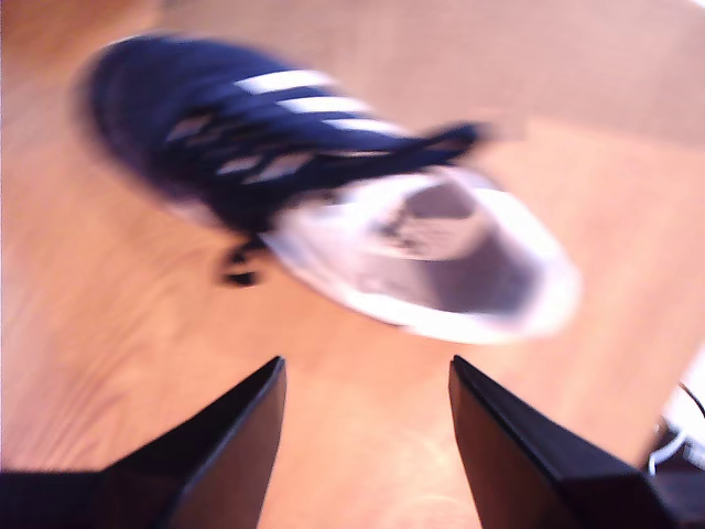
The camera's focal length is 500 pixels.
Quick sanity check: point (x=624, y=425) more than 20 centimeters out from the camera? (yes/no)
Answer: Yes
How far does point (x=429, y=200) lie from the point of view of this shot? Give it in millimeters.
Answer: 249 millimeters
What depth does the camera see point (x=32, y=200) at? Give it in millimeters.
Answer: 309 millimeters
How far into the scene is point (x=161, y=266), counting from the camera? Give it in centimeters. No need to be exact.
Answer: 31 centimeters
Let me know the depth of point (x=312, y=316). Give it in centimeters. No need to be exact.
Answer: 30 centimeters
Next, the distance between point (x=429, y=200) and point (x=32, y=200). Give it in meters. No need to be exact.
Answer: 0.24 meters
